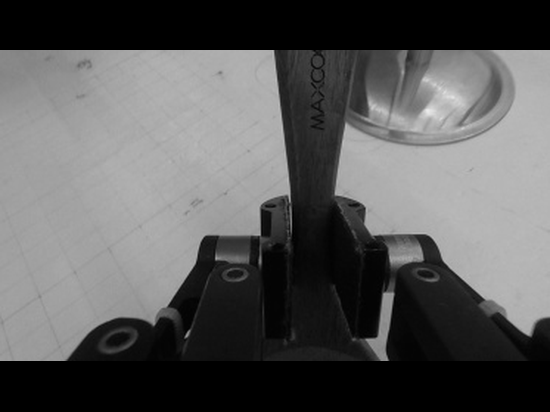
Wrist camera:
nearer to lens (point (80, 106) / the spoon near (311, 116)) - the spoon near (311, 116)
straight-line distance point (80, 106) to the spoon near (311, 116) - 30.5 cm
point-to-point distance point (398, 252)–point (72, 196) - 24.5 cm
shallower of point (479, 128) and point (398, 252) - point (398, 252)
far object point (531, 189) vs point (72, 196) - point (72, 196)
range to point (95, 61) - 34.3 cm
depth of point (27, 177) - 25.8 cm
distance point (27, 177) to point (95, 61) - 15.6 cm
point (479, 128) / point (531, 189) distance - 5.4 cm
